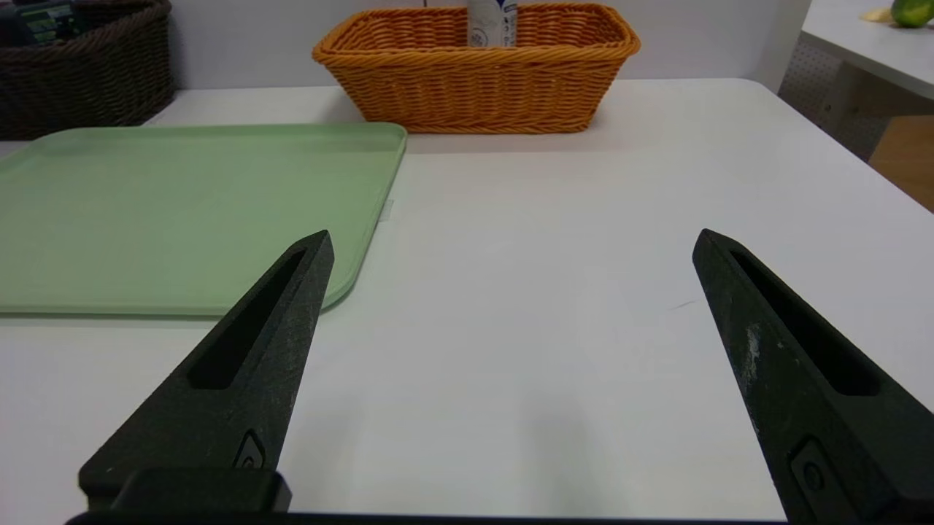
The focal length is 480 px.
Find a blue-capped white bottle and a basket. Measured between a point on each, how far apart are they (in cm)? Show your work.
Blue-capped white bottle: pixel (494, 26), depth ≈ 45.9 cm
Basket: pixel (439, 86), depth ≈ 43.1 cm
Gap in the image plane ≈ 8.6 cm
Depth gap = 45.9 − 43.1 = 2.8 cm
Straight-line distance = √(gap in the image plane² + depth gap²) = √(8.6² + 2.8²) = 9.0 cm
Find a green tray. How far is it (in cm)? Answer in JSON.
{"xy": [154, 214], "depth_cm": 37.3}
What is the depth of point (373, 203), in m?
0.375
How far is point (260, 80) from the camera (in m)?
0.620
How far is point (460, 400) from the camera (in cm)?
23.1
